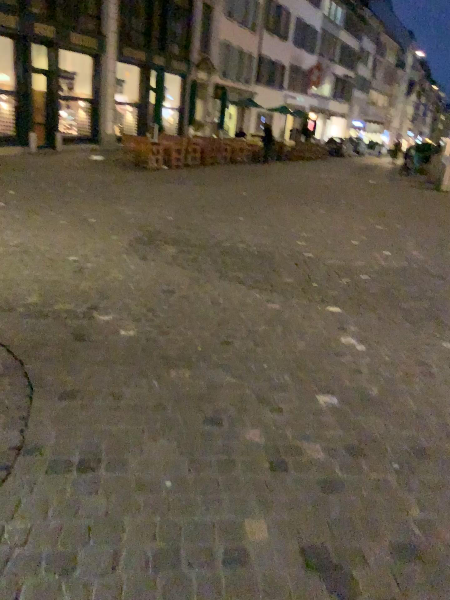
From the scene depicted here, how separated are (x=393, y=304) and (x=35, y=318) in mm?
2660

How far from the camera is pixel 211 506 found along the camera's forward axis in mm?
1720

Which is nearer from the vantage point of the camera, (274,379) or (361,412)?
(361,412)

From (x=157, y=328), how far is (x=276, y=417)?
45.6 inches

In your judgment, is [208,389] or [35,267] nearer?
[208,389]

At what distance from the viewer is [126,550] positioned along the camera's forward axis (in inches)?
59.3

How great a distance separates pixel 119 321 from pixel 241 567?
200cm

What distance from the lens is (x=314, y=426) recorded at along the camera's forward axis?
2.23 meters

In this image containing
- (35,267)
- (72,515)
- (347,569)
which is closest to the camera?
(347,569)

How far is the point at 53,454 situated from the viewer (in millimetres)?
1919

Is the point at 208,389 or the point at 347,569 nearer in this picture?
the point at 347,569

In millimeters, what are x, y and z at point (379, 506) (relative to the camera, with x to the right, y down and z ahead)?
(559, 765, 1790)

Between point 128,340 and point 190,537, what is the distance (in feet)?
5.07

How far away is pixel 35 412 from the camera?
219 cm

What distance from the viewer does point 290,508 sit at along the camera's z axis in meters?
1.74

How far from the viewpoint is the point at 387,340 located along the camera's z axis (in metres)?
3.24

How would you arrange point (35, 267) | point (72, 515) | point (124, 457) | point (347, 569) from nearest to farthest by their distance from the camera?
point (347, 569)
point (72, 515)
point (124, 457)
point (35, 267)

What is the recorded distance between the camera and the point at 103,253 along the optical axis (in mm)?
4875

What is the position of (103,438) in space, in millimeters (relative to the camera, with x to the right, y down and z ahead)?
(-493, 590, 2029)

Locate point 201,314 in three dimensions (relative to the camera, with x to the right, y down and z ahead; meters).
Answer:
(-0.16, 0.14, 3.44)

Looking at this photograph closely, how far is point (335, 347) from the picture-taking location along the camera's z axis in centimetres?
306

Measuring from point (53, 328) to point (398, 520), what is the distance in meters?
2.20

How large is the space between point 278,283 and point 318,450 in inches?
90.3
